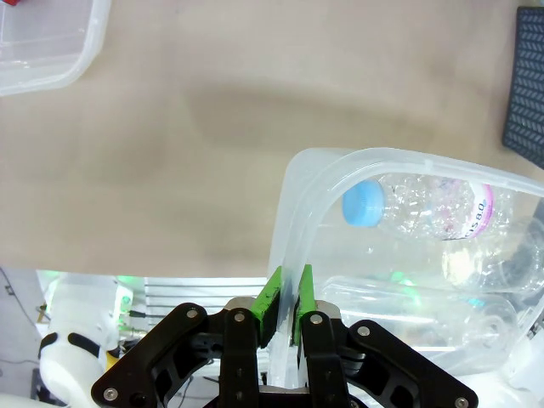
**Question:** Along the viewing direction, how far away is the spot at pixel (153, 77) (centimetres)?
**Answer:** From where the picture was taken, the spot at pixel (153, 77) is about 29.2 cm away.

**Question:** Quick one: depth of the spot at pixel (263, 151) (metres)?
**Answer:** The range from the camera to the spot at pixel (263, 151) is 0.363 m.

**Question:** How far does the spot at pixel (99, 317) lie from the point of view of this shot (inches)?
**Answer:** The spot at pixel (99, 317) is at a depth of 17.9 in.

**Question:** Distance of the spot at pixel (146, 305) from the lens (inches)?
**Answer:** The z-distance from the camera to the spot at pixel (146, 305) is 23.4 in.

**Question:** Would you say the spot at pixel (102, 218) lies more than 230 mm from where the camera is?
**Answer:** yes

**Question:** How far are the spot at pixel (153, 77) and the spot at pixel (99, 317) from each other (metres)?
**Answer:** The 3D distance between the spot at pixel (153, 77) and the spot at pixel (99, 317) comes to 0.405 m.

